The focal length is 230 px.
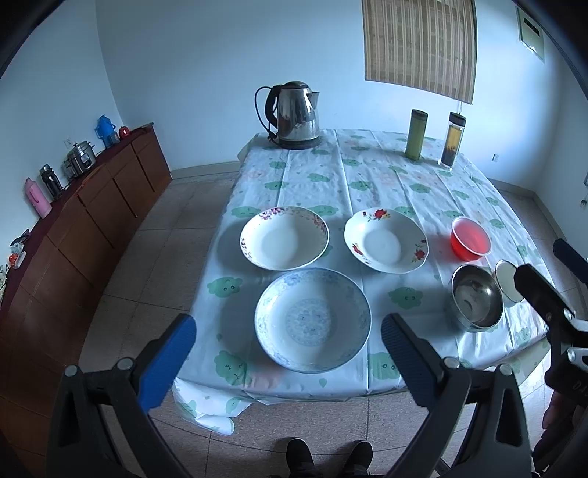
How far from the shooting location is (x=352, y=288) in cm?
34.9

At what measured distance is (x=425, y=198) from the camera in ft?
1.739

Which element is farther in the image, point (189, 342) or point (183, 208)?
point (183, 208)

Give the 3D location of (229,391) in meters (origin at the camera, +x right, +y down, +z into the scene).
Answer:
(-0.091, 0.217, 0.292)

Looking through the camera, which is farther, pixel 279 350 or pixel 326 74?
pixel 326 74

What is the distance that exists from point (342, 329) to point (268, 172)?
504 mm

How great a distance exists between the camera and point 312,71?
1.455 meters

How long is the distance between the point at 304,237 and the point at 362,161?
1.291 ft

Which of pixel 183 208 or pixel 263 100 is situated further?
pixel 183 208

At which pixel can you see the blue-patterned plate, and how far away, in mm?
(312,319), 346 mm

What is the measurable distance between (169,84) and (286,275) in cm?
233.3

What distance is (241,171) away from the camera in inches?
26.59

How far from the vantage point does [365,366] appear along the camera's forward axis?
0.951ft

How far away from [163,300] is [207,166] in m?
1.584

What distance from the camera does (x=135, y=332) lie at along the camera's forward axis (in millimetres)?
1178

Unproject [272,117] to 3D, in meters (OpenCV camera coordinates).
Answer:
(-0.058, -0.509, 0.747)

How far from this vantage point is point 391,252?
0.419 metres

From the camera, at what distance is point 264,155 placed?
28.91 inches
